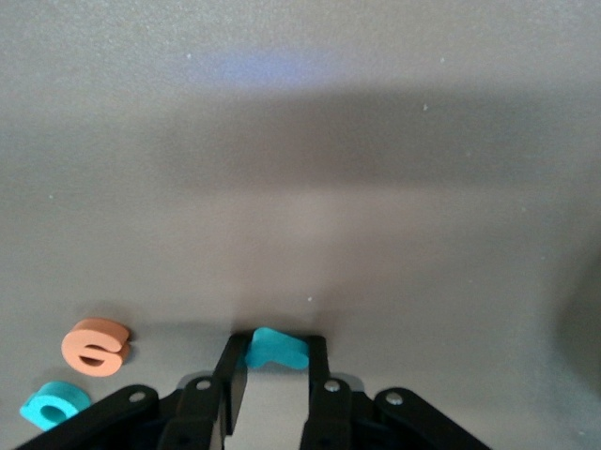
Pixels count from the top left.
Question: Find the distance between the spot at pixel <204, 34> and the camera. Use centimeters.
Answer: 11 centimeters

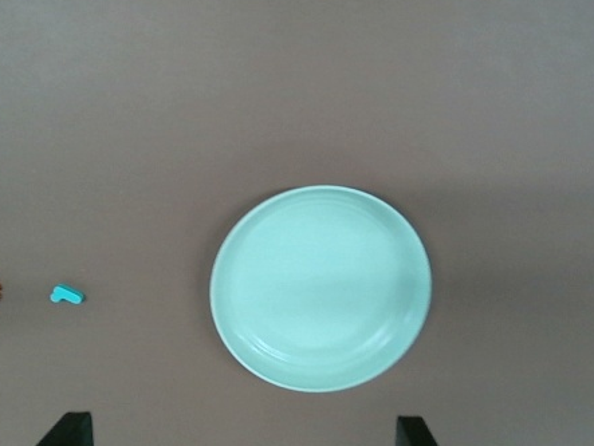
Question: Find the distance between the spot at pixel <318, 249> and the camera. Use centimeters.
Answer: 48 centimeters

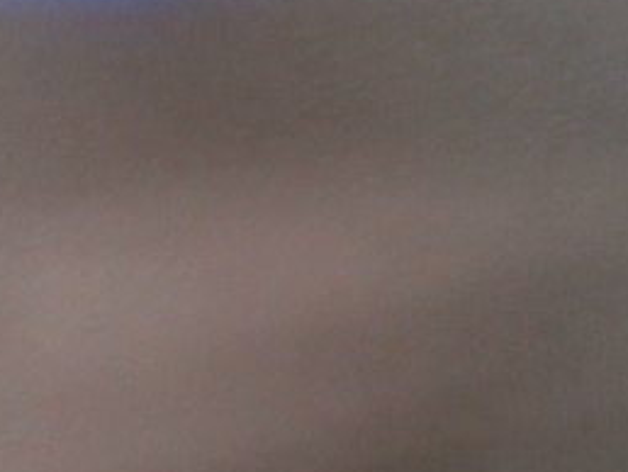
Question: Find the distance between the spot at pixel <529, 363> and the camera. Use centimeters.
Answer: 14 centimeters

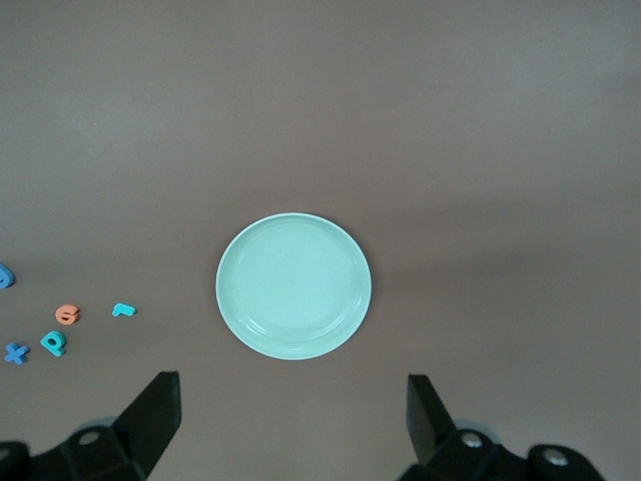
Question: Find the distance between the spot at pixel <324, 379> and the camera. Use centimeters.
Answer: 56 centimeters

